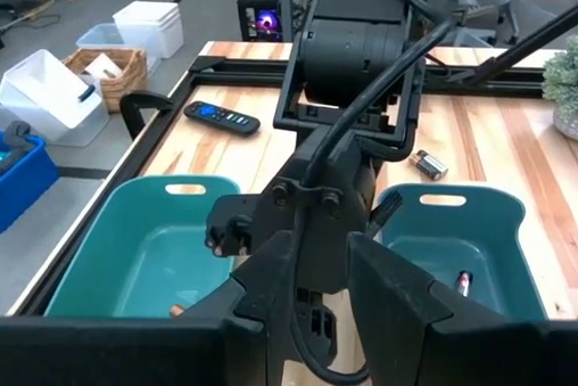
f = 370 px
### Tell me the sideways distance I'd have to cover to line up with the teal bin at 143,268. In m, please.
Approximately 0.178 m left.

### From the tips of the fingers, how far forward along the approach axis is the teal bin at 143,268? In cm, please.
That'd be 27.0 cm.

